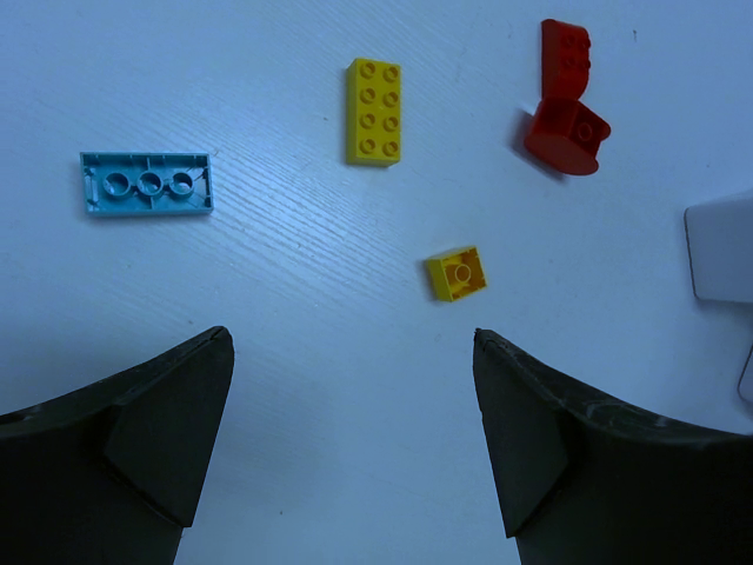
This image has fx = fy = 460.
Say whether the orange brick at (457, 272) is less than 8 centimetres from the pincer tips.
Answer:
no
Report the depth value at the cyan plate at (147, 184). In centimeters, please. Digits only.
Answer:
25.5
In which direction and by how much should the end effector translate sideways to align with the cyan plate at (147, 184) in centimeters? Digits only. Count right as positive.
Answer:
-11.8
